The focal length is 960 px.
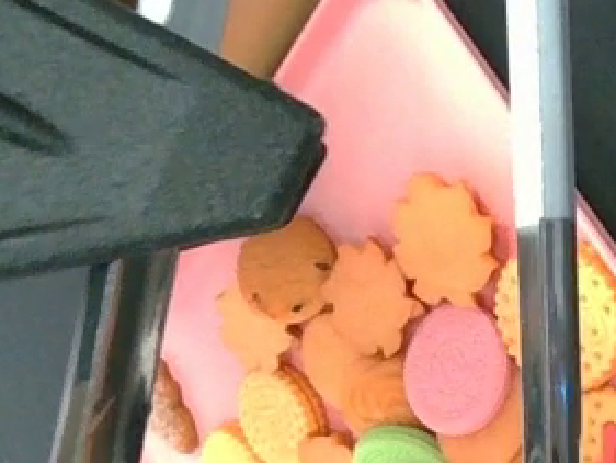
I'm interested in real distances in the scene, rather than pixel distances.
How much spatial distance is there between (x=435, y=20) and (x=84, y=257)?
22.8 centimetres

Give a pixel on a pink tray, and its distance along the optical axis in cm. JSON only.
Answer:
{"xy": [386, 66], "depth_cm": 32.6}

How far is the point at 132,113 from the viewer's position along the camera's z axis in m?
0.10

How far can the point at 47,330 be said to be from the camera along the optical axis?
1.848ft

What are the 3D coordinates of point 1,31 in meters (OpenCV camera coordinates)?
(-0.026, -0.017, 0.094)

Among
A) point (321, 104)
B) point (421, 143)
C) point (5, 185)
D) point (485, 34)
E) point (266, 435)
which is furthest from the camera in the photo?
point (266, 435)

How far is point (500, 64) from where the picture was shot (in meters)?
0.29

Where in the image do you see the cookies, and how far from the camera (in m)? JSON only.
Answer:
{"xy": [419, 439], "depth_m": 0.323}

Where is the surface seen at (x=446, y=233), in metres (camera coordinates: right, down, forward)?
(0.044, 0.001, 0.303)

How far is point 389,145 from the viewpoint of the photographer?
13.06 inches

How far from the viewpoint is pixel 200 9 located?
11.3 cm

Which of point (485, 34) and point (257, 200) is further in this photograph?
point (485, 34)

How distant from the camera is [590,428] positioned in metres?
0.28

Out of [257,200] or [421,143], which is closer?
[257,200]

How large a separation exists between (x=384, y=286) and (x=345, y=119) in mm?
61

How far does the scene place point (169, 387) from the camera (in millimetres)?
468

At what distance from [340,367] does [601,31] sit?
0.519 ft

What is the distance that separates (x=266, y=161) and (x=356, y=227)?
0.838 feet

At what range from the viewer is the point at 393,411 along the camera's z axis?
1.100 feet
